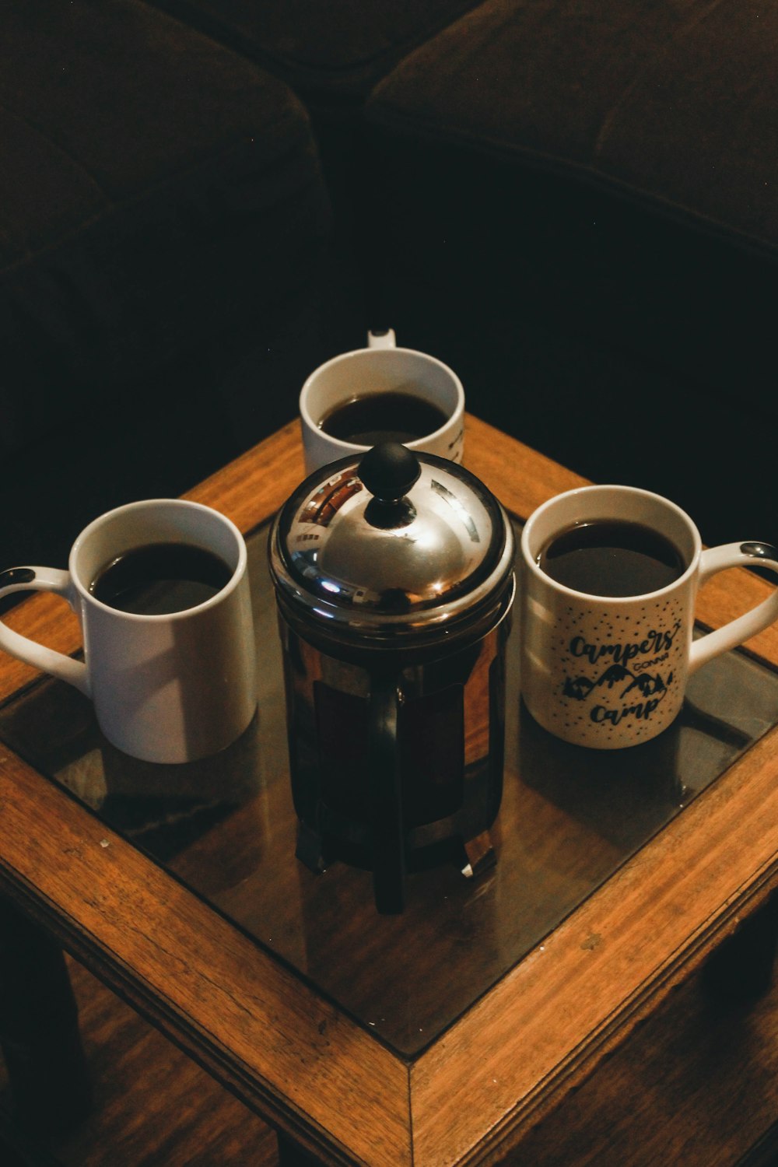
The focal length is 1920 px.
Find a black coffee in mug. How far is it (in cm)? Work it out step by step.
Position in the image: (611, 558)
Opposite edges: (537, 555), (686, 564)
Apparent span = sqrt((686 - 537)^2 + (564 - 555)^2) = 149 px
True span ≈ 7.3 cm
Distance = focal length * true span / apparent span = 1920 * 7.3 / 149 = 94.1 cm
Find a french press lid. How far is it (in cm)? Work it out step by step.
Position in the image: (393, 548)
Opposite edges: (270, 548), (512, 548)
Apparent span = 512 - 270 = 242 px
True span ≈ 10.3 cm
Distance = focal length * true span / apparent span = 1920 * 10.3 / 242 = 81.7 cm
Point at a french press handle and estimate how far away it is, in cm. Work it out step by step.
Position in the image: (387, 793)
Opposite edges: (380, 674), (388, 912)
Apparent span = sqrt((388 - 380)^2 + (912 - 674)^2) = 238 px
True span ≈ 9.7 cm
Distance = focal length * true span / apparent span = 1920 * 9.7 / 238 = 78.3 cm
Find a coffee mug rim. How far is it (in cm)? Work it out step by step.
Position in the image: (595, 595)
Opposite edges: (520, 541), (700, 548)
Apparent span = sqrt((700 - 520)^2 + (548 - 541)^2) = 180 px
True span ≈ 8.4 cm
Distance = focal length * true span / apparent span = 1920 * 8.4 / 180 = 89.6 cm
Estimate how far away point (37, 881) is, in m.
0.91
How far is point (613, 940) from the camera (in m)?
0.89
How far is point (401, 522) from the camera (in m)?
0.82
